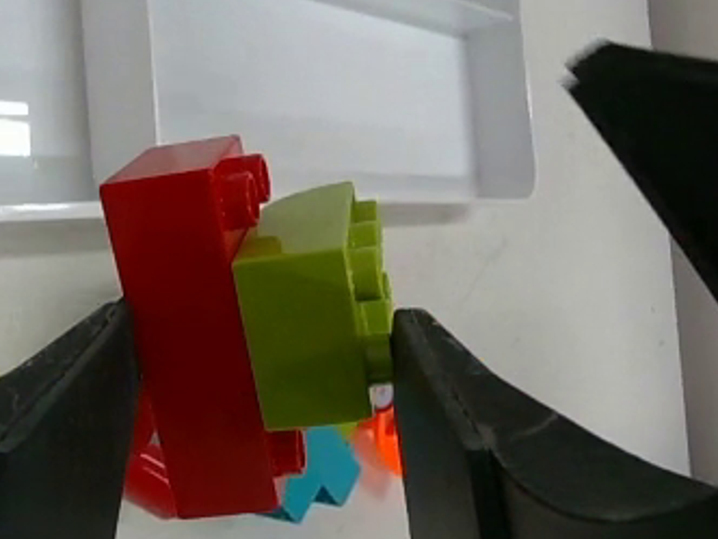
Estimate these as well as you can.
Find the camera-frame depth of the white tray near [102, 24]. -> 275 millimeters
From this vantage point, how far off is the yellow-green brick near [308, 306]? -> 139 millimeters
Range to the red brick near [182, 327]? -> 142 millimeters
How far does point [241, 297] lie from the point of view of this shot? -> 140 millimeters
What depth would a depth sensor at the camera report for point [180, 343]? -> 143 millimeters
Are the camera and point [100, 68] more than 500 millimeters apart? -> no
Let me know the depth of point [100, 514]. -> 114 millimeters
